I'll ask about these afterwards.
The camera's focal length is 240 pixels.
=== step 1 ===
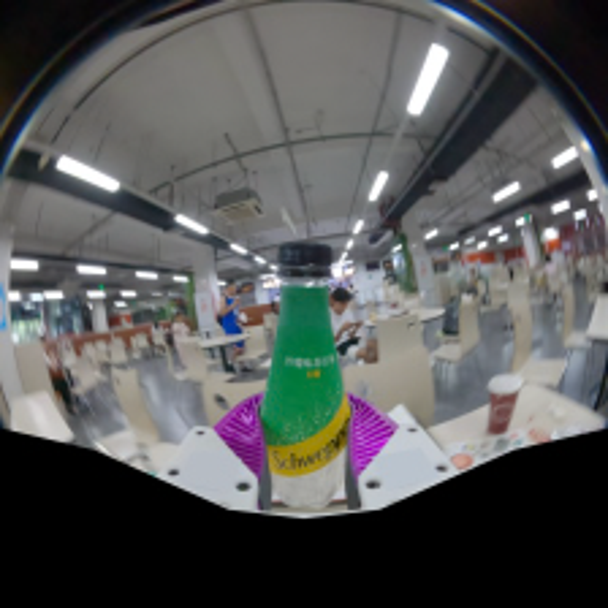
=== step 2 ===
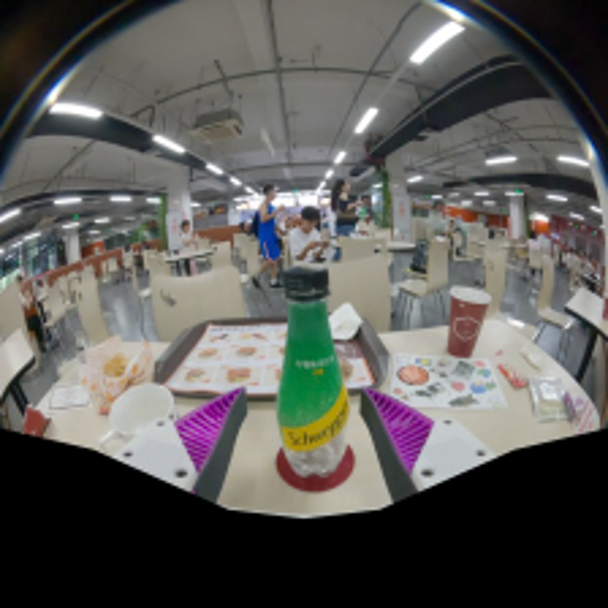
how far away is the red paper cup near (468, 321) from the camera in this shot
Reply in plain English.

It's about 0.36 metres away.

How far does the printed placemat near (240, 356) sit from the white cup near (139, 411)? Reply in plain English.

I get 0.23 metres.

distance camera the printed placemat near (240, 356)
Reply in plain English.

That's 0.44 metres.

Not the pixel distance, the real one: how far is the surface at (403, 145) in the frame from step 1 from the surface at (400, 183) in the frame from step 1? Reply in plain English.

They're about 1.58 metres apart.

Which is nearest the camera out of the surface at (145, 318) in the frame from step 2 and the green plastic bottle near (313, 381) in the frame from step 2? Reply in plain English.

It looks like the green plastic bottle near (313, 381) in the frame from step 2 is nearer.

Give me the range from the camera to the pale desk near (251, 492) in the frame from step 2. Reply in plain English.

Approximately 0.18 metres.

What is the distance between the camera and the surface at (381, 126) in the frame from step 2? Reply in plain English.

It's roughly 4.16 metres from the lens.

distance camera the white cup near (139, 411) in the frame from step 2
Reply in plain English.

The depth is 0.24 metres.

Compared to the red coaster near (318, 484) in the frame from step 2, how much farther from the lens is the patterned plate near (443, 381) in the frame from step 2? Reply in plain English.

Something like 0.14 metres.

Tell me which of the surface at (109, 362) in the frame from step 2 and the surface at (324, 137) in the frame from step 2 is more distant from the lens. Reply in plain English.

The surface at (324, 137) in the frame from step 2 is further.

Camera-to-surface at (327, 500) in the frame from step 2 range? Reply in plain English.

It's 0.17 metres away.

